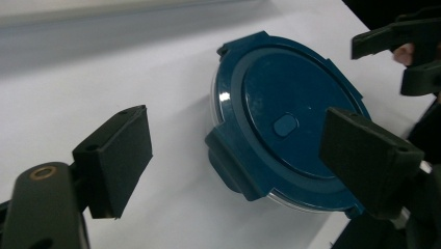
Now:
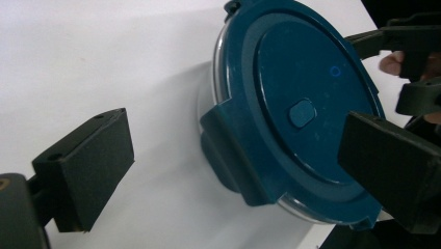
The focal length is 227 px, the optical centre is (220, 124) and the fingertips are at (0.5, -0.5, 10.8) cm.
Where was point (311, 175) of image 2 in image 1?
[297, 173]
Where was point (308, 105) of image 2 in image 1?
[290, 118]
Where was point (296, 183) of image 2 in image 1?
[285, 180]
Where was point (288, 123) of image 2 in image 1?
[273, 134]
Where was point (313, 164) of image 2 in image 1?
[298, 164]
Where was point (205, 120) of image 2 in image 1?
[208, 140]
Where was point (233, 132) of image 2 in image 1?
[228, 145]
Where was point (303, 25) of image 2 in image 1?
[284, 54]
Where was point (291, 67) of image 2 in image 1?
[274, 89]
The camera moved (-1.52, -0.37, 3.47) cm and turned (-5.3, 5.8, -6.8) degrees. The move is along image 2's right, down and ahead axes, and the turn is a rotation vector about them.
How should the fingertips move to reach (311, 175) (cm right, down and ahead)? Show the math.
Same point in image 1: (297, 173)
Lens distortion: small
Without the rotation = (297, 173) rotated by (5.3, -5.8, 6.8) degrees = (266, 157)
Parallax in x = 266 − 311 = -45 px
Pixels from centre = 266 − 220 = 46 px
Depth = (focal length × move right − pixels from centre × move ahead) ÷ parallax = (227 × (-1.52) − 46 × 3.47) ÷ (-45) = (-345.04 − 159.62) ÷ (-45) = -504.66 ÷ (-45) = 11.2 cm
Right of the camera = (x − centre x) × depth ÷ focal length = (311 − 220) × 11.2 ÷ 227 = 4.5 cm
Down from the camera = (y − centre y) × depth ÷ focal length = (175 − 124) × 11.2 ÷ 227 = 2.5 cm
Offset = (right, down, depth) − fingertips = (4.5, 2.5, 11.2) − (0.5, -0.5, 10.8) = (4.0, 3.0, 0.4) cm
Would closing now pinch that exact spot? no
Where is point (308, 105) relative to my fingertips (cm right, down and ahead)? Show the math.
Same point in image 1: (290, 118)
Lens distortion: small
Without the rotation = (290, 118) rotated by (5.3, -5.8, 6.8) degrees = (267, 104)
Parallax in x = 267 − 308 = -41 px
Pixels from centre = 267 − 220 = 47 px
Depth = (focal length × move right − pixels from centre × move ahead) ÷ parallax = (227 × (-1.52) − 47 × 3.47) ÷ (-41) = (-345.04 − 163.09) ÷ (-41) = -508.13 ÷ (-41) = 12.4 cm
Right of the camera = (x − centre x) × depth ÷ focal length = (308 − 220) × 12.4 ÷ 227 = 4.8 cm
Down from the camera = (y − centre y) × depth ÷ focal length = (105 − 124) × 12.4 ÷ 227 = -1.0 cm
Offset = (right, down, depth) − fingertips = (4.8, -1.0, 12.4) − (0.5, -0.5, 10.8) = (4.3, -0.5, 1.6) cm
Would closing now pinch that exact spot? no
